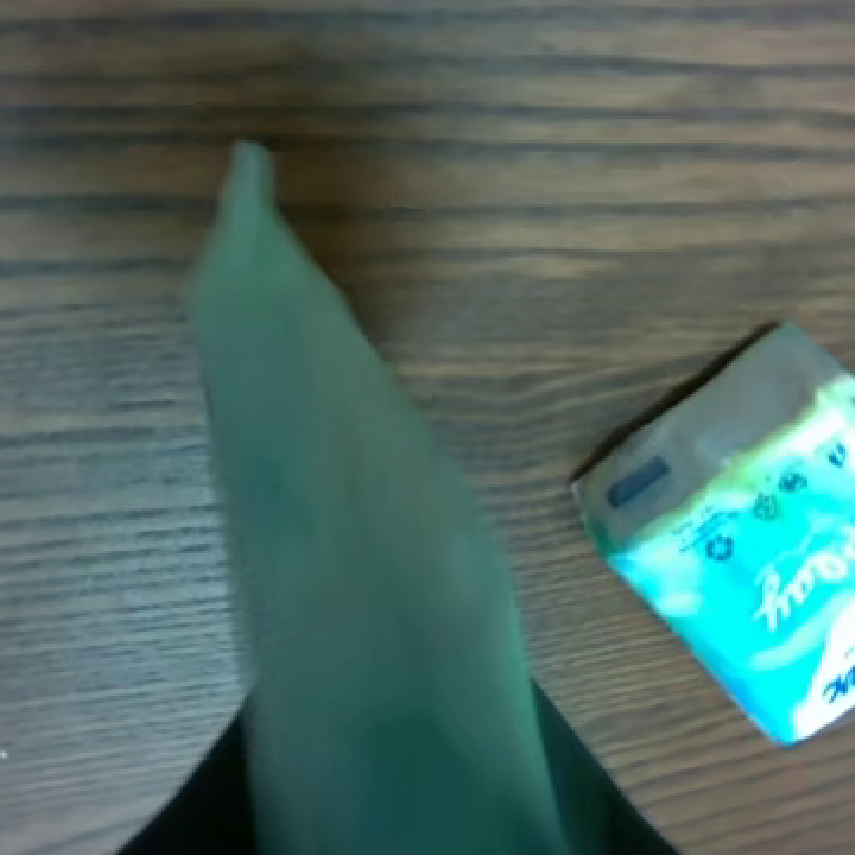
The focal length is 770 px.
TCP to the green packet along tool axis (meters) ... 0.044
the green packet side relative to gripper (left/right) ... right
